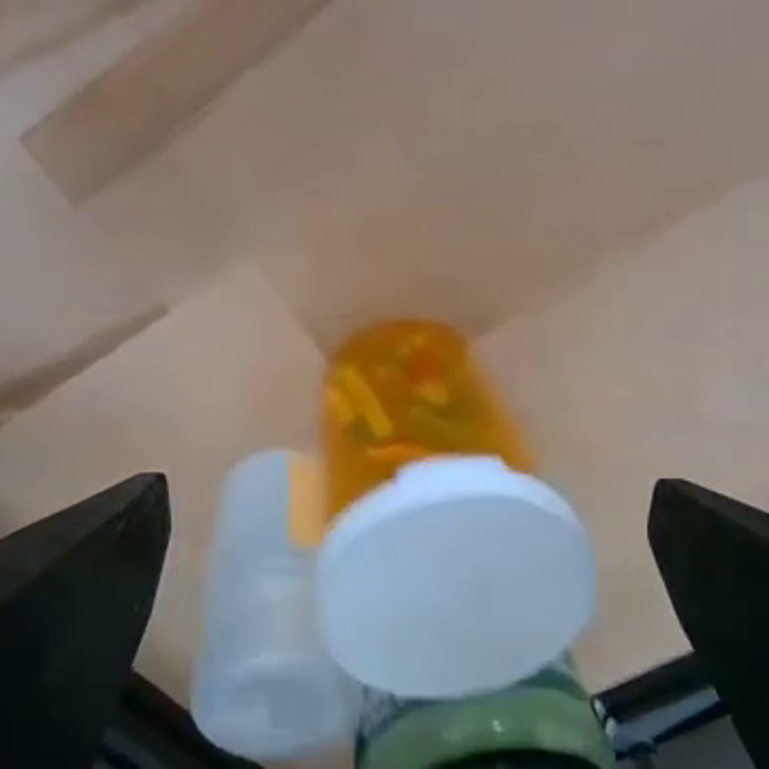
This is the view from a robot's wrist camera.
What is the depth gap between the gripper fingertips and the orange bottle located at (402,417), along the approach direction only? The orange bottle located at (402,417): 3.3 cm.
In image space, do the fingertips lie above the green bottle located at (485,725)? Yep.
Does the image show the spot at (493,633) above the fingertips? Nope.
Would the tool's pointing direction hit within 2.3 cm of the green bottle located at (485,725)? Nope
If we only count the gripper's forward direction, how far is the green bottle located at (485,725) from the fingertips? 0.9 cm ahead.
